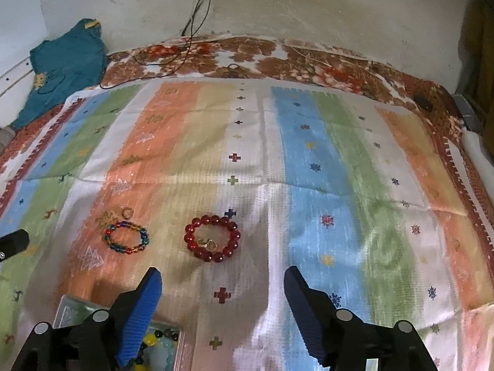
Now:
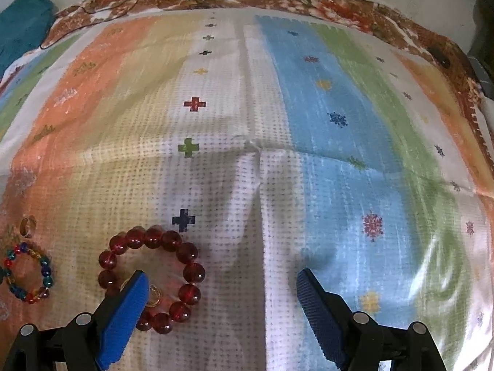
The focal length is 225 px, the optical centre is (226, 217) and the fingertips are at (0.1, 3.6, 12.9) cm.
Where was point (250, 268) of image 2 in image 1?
[262, 235]
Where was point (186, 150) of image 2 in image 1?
[231, 181]
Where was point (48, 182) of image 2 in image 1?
[142, 189]
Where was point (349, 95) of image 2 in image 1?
[325, 151]
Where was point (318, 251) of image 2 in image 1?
[295, 229]
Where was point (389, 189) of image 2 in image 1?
[341, 204]
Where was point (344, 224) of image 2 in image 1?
[309, 218]
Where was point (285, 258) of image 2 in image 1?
[278, 231]
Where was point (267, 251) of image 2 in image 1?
[270, 228]
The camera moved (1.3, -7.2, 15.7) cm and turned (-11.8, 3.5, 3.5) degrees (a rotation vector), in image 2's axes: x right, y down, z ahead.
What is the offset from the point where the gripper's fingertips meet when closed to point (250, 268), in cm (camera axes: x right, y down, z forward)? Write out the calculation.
In image 1: (262, 235)
Lens distortion: small
Without the rotation = (262, 235) rotated by (11.8, -3.5, -3.5) degrees = (248, 187)
Shift in y = 187 - 268 = -81 px
Pixels from centre = 187 - 217 = -30 px
Depth = (focal length · move down - pixels from centre · move ahead) / shift = (225 · (-7.2) - (-30) · 15.7) / (-81) = (-1620 - (-471)) / (-81) = -1149 / (-81) = 14.2 cm
Right of the camera = (x - centre x) · depth / focal length = (250 - 226) · 14.2 / 225 = 1.5 cm
Down from the camera = (y - centre y) · depth / focal length = (268 - 217) · 14.2 / 225 = 3.2 cm
Offset = (right, down, depth) - fingertips = (1.5, 3.2, 14.2) - (0.1, 3.6, 12.9) = (1.4, -0.4, 1.3) cm
Between the fingers? maybe
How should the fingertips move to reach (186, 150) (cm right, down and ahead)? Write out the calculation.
In image 1: (231, 181)
Lens distortion: too large to triangulate
Depth by eye ≈ 16.7 cm
Right of the camera ≈ -3.1 cm
Down from the camera ≈ -5.2 cm
Offset = (right, down, depth) - fingertips = (-3.1, -5.2, 16.7) - (0.1, 3.6, 12.9) = (-3.2, -8.8, 3.8) cm
Between the fingers? no
